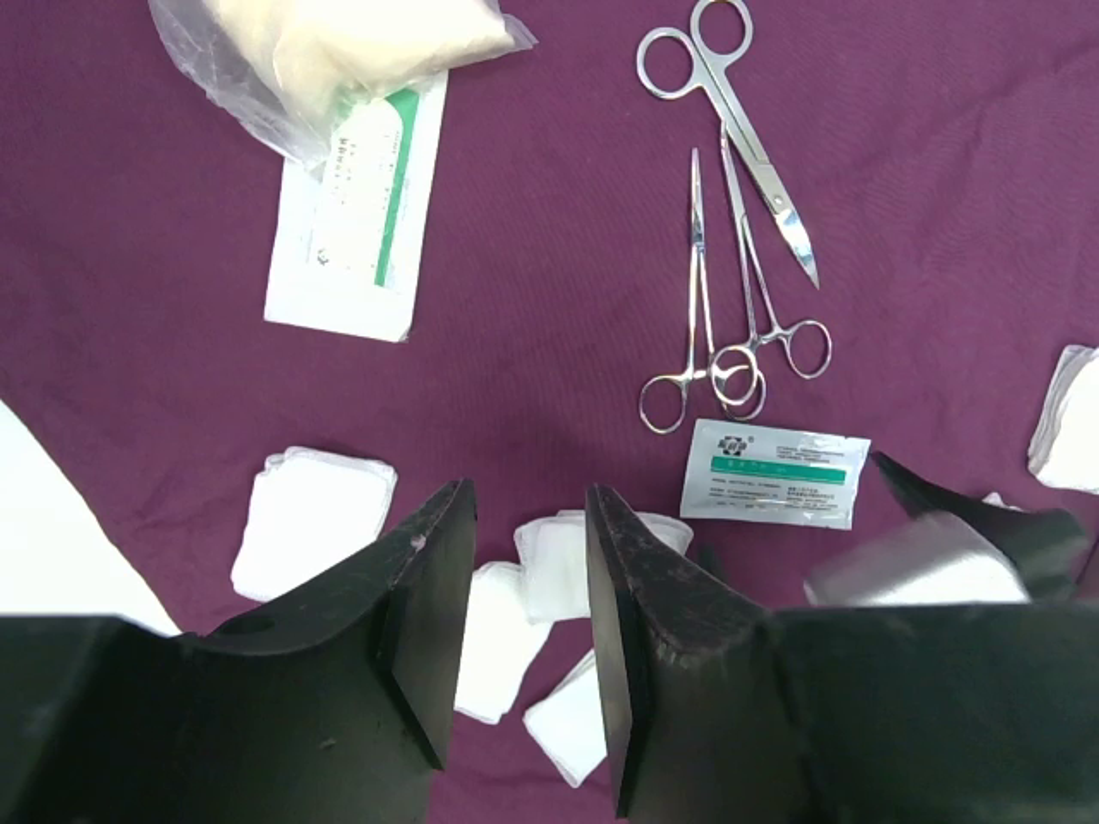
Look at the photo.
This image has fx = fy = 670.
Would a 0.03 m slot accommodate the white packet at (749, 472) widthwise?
no
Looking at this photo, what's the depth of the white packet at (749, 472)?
0.329 m
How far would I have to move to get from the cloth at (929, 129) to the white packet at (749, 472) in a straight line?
0.178 m
